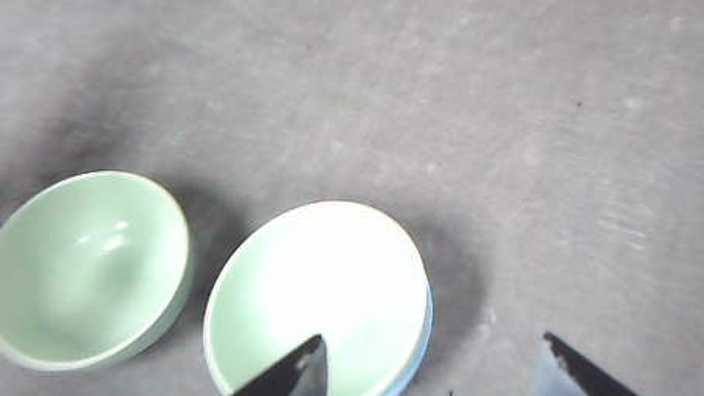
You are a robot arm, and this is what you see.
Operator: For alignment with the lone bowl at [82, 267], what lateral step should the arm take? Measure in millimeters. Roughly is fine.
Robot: 246 mm to the left
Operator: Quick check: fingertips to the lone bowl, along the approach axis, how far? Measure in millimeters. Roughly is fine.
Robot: 333 mm
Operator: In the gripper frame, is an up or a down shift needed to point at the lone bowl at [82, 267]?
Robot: down
